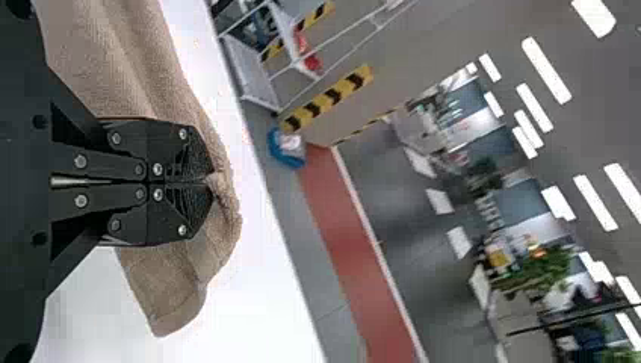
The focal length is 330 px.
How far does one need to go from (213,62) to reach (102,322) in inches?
20.27

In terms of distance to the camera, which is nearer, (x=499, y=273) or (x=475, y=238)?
(x=499, y=273)

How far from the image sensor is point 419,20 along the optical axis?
6.678 feet

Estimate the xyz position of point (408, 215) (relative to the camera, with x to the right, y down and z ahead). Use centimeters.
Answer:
(117.1, 49.7, 460.7)

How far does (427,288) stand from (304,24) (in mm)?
3079

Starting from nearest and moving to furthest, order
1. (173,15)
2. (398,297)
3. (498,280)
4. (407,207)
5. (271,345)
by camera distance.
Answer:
1. (271,345)
2. (173,15)
3. (398,297)
4. (407,207)
5. (498,280)

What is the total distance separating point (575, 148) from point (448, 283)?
3.907 m

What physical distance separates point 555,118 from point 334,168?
17.708ft

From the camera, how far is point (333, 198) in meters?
2.836

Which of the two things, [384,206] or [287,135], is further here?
[384,206]

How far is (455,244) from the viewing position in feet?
21.055

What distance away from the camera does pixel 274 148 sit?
7.472 feet

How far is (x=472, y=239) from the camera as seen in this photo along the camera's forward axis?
27.434ft

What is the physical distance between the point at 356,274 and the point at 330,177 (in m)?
0.906

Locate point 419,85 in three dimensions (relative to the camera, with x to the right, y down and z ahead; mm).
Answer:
(755, -760, 2631)

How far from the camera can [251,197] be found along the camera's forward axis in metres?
0.555

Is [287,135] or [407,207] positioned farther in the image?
[407,207]

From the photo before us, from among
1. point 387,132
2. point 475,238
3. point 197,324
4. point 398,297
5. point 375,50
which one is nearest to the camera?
point 197,324

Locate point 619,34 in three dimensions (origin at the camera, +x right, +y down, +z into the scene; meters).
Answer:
(2.763, -1.375, 3.073)

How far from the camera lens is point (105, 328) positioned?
29.9 centimetres

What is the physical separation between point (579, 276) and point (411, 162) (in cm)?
971.4

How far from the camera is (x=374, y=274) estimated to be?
9.238ft

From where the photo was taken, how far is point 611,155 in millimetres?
4707
